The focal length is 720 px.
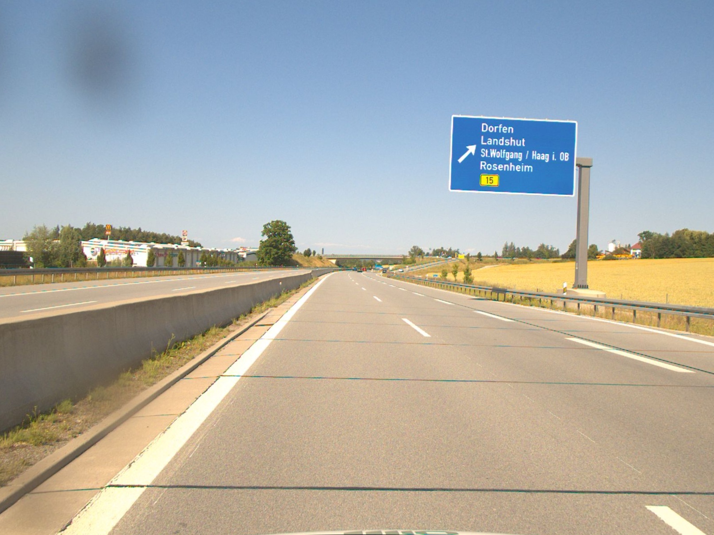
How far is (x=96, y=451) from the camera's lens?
607cm

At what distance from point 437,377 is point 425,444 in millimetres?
3957

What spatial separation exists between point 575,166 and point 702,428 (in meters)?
34.5

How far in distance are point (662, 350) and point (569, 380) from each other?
18.5ft

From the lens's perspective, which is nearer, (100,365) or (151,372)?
(100,365)

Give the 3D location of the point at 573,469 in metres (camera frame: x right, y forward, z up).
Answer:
(1.67, 5.56, -1.49)

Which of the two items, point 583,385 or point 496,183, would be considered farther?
point 496,183

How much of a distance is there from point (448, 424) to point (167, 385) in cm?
384

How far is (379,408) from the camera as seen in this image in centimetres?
784

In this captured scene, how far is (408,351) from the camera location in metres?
13.2

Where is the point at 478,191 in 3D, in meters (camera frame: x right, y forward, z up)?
(6.67, 39.64, 4.02)

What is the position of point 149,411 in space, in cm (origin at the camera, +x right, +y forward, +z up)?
(-222, 773, -147)

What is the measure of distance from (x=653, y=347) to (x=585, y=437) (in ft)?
32.5

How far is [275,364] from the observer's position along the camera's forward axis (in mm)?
11208

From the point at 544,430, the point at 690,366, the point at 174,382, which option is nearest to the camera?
the point at 544,430

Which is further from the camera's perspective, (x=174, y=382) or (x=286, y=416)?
(x=174, y=382)

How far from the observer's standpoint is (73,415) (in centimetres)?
710

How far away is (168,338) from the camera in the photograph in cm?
1211

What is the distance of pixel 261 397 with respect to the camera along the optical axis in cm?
851

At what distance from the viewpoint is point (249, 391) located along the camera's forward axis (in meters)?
8.84

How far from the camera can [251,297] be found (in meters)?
23.7

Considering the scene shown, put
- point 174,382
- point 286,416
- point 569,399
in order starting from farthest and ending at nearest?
point 174,382, point 569,399, point 286,416

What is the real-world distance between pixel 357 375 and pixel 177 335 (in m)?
4.12
